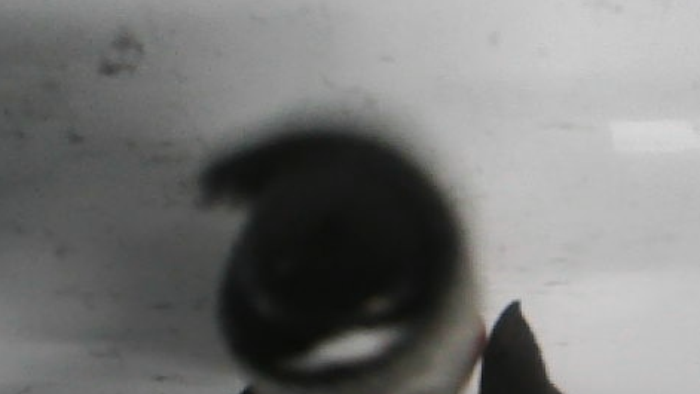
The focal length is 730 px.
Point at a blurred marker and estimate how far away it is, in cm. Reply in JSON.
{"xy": [333, 254], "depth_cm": 10.1}
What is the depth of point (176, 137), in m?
0.10
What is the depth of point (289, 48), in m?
0.09
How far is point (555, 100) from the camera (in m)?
0.10
